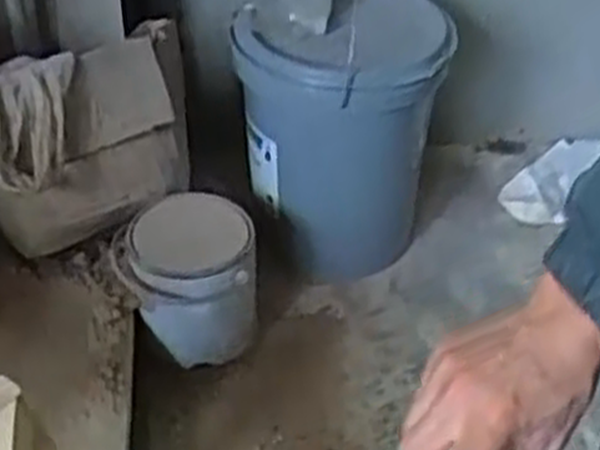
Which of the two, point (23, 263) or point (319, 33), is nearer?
point (23, 263)

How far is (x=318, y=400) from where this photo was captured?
1.41m

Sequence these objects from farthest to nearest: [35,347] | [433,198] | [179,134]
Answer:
[433,198]
[179,134]
[35,347]

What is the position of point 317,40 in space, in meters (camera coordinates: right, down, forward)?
(0.027, -0.280, 1.519)

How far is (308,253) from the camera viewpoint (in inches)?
62.89

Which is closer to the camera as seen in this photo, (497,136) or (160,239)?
(160,239)

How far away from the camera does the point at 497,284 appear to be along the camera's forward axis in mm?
1631

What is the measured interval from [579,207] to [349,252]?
3.387 feet

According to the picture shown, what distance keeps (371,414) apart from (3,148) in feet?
2.01

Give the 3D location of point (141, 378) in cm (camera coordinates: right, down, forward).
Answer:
(-21.5, 20.9, 135.2)

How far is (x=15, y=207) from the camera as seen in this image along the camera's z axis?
132.6 centimetres

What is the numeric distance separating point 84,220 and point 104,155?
9.5 centimetres

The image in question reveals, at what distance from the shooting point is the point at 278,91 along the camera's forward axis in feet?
4.72

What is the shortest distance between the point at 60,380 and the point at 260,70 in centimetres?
51.4

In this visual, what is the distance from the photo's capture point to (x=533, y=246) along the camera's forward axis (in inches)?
70.65

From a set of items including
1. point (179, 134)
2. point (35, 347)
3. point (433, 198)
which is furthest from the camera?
point (433, 198)

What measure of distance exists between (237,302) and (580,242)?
91.7cm

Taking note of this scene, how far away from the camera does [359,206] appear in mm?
1561

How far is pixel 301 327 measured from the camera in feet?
5.03

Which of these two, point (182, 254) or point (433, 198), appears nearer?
point (182, 254)

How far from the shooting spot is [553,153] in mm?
1999

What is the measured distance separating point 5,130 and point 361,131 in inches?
19.59

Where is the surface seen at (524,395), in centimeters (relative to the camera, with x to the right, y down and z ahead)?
(12.4, 9.5, 54.6)
